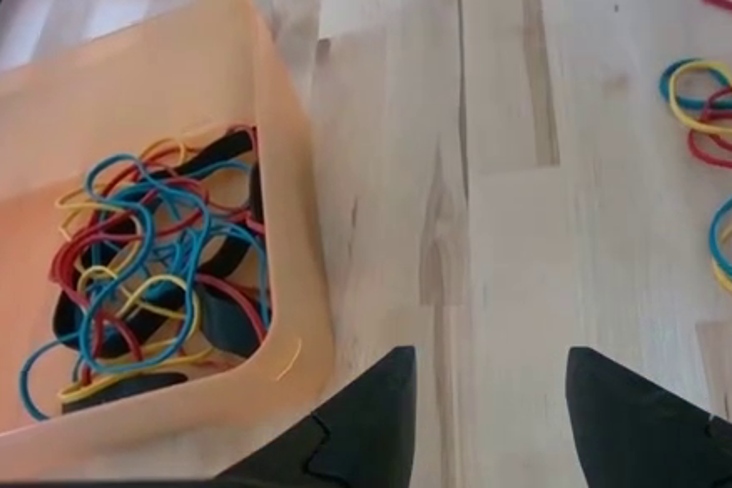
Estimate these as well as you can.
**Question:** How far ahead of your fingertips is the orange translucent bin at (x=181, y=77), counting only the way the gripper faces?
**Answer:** 19.2 cm.

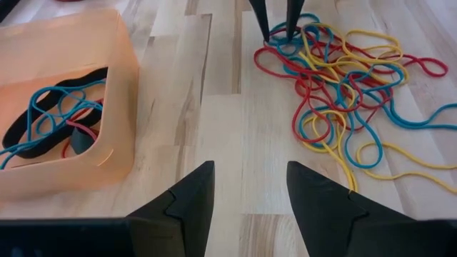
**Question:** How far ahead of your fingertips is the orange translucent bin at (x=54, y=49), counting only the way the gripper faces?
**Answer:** 19.5 cm.

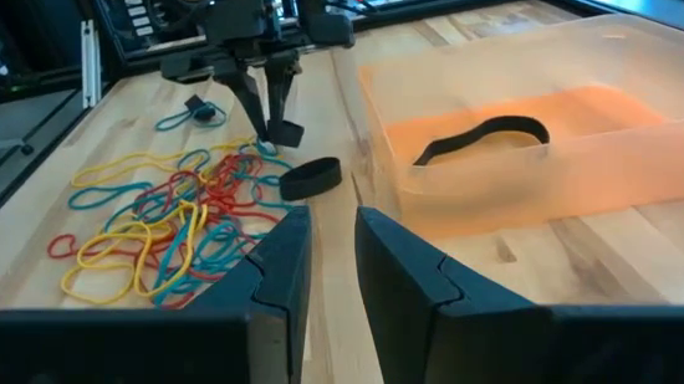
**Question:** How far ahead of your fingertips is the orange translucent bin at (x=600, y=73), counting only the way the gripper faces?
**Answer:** 29.9 cm.

